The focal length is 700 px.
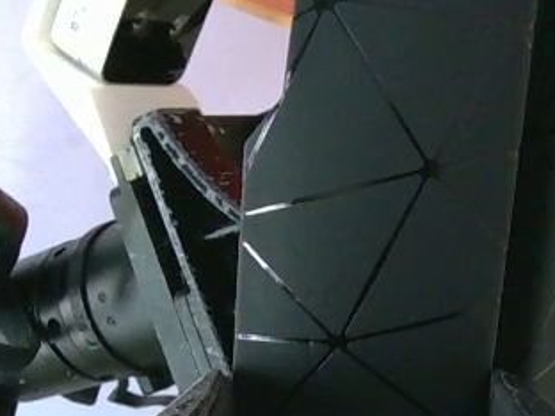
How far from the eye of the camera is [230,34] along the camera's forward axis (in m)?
0.677

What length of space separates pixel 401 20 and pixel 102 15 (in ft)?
0.404

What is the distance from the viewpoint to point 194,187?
20.4 centimetres

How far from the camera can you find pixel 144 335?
0.789 ft

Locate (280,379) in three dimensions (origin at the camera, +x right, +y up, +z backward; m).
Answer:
(0.001, -0.034, -0.138)

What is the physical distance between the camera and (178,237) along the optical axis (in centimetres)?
20.1

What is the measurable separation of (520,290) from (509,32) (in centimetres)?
5.3

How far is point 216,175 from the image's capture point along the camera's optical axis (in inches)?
7.83

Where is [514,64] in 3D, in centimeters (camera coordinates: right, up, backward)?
(4.3, 2.6, -12.6)

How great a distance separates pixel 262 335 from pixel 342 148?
3.9 cm

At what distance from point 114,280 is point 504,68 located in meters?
0.159

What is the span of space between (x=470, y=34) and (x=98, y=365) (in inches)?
7.28

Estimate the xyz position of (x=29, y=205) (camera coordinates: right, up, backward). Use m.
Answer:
(-0.226, 0.000, -0.691)

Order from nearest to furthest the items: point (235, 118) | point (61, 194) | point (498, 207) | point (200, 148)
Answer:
point (498, 207) < point (200, 148) < point (235, 118) < point (61, 194)

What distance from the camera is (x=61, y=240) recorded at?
702 mm

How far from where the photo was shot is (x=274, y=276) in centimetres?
13.6

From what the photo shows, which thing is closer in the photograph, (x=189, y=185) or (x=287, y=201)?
(x=287, y=201)

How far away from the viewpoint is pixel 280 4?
59.3 centimetres

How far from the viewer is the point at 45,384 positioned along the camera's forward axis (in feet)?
0.896

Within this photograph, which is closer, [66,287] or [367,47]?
[367,47]

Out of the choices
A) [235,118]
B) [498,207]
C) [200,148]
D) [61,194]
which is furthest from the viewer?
[61,194]

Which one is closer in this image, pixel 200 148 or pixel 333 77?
pixel 333 77
